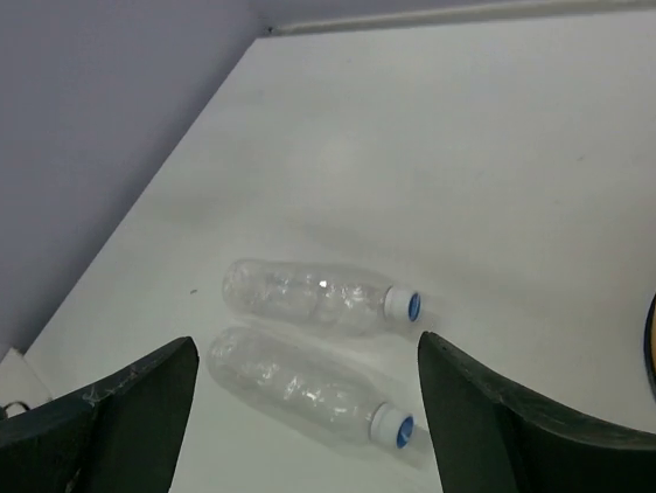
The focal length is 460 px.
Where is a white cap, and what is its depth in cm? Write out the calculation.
Position in the image: (392, 425)
Opposite edges: (372, 418), (410, 436)
Apparent size = sqrt((410 - 372)**2 + (436 - 418)**2) = 42 px
Actual size ~ 3.2 cm
Distance from the camera = focal length * actual size / apparent size = 460 * 3.2 / 42 = 35.0 cm
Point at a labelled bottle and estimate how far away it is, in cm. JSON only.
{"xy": [265, 370], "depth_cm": 41.6}
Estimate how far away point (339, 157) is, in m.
0.584
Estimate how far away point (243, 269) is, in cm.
51.5
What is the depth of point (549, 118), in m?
0.457
